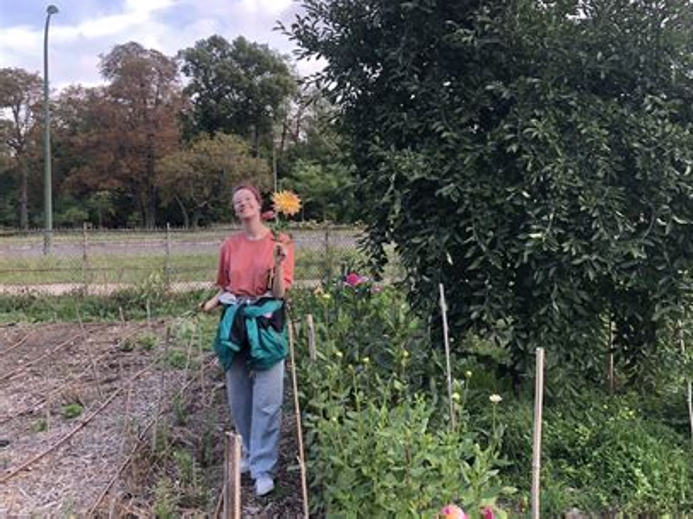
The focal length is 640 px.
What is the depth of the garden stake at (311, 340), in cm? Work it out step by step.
Edges: (309, 313), (313, 360)
Real size: about 23.5 cm
Size in pixels = sqrt((313 - 309)^2 + (360 - 313)^2) = 47 px
Distance from the camera = focal length * real size / size in pixels = 640 * 23.5 / 47 = 320.0 cm
